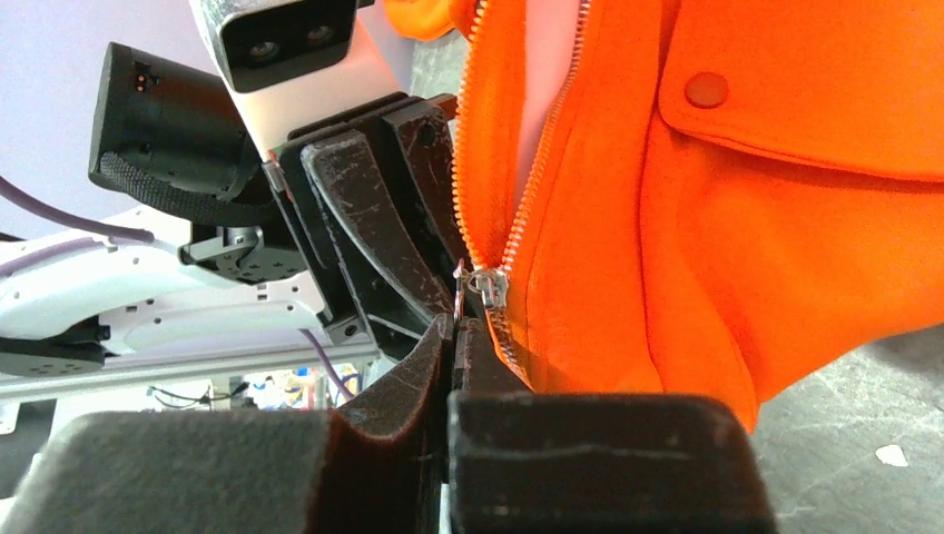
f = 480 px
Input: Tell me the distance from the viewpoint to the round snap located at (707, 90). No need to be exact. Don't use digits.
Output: Sixteen centimetres.
